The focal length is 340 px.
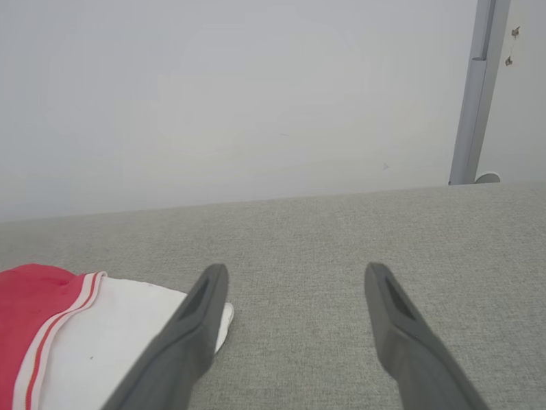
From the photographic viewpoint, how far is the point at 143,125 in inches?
19.96

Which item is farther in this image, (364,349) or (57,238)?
(57,238)

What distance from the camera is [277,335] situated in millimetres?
216

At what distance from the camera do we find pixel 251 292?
0.824ft

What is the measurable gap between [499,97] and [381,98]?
18.8 cm

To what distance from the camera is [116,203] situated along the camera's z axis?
0.577 metres

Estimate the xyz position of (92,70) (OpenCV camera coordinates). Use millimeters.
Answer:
(-245, -183, 471)

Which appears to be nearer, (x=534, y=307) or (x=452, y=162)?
(x=534, y=307)

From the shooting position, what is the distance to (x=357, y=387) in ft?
0.596

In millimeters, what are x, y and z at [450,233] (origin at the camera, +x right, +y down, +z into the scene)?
(154, 25, 287)

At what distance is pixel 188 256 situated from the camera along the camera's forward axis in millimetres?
301

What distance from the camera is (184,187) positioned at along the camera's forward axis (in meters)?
0.558

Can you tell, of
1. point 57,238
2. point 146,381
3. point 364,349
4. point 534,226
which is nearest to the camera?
point 146,381

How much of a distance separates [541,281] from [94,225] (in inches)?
16.72

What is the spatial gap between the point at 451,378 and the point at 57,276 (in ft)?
0.962

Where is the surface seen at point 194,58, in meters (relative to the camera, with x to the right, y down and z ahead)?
(-0.104, -0.194, 0.457)

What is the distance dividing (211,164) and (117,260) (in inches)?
10.03

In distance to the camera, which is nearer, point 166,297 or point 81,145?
point 166,297

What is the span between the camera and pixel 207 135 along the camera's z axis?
1.679 feet

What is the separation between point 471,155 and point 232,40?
0.409m

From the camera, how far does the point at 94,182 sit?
559 mm

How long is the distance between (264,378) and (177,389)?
0.449 feet

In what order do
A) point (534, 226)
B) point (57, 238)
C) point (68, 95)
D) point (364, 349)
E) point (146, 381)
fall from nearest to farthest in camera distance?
point (146, 381) → point (364, 349) → point (534, 226) → point (57, 238) → point (68, 95)
